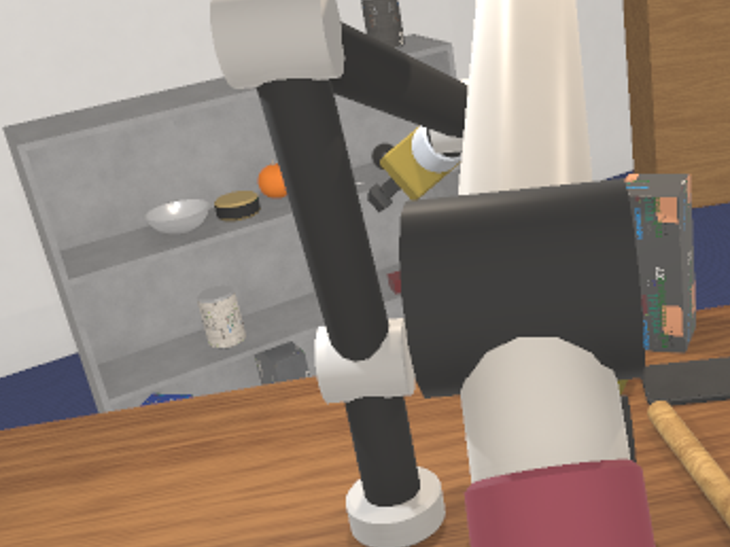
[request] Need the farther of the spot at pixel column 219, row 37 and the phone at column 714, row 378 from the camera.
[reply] phone at column 714, row 378
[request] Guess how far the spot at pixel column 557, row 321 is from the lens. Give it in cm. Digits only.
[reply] 34.8
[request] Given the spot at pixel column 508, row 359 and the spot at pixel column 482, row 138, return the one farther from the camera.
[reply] spot at pixel column 482, row 138
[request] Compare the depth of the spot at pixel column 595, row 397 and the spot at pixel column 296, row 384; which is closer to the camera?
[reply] spot at pixel column 595, row 397
